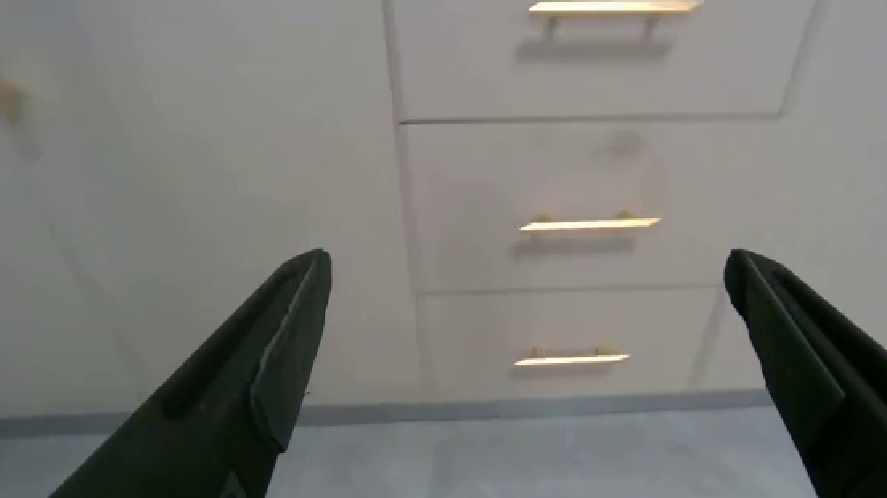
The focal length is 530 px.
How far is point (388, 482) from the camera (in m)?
0.778
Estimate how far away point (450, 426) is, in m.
0.852
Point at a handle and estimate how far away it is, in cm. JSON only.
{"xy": [608, 355], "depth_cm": 73.2}
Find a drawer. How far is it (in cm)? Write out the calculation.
Pixel: (699, 61)
Endpoints: (396, 53), (796, 53)
Size in pixels = 796 - 396 = 400 px
Actual size: about 39.1 cm
Distance from the camera = focal length * actual size / size in pixels = 530 * 39.1 / 400 = 51.8 cm
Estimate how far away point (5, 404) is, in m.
0.748
